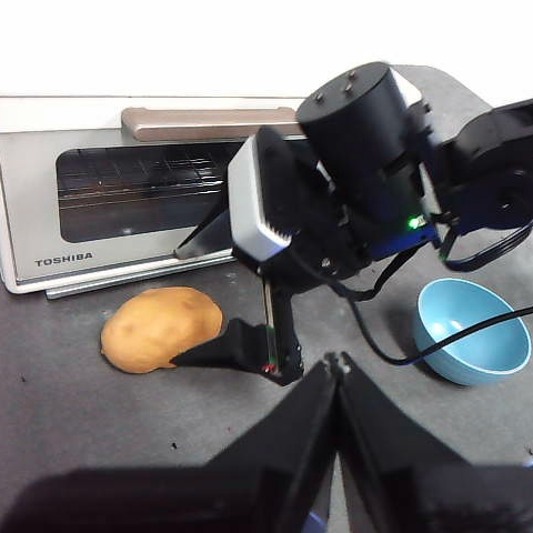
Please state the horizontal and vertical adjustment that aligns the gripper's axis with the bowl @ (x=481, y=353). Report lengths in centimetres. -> 15.0 cm right, 19.8 cm down
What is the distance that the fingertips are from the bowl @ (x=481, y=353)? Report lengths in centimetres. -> roughly 43.4 cm
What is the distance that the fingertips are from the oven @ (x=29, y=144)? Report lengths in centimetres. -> roughly 30.3 cm
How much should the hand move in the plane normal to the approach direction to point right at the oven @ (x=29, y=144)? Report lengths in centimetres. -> 19.8 cm left, 3.1 cm up
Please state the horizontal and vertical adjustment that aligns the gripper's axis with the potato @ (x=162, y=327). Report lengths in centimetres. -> 13.5 cm left, 10.9 cm down
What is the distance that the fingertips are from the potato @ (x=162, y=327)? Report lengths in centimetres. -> roughly 30.0 cm
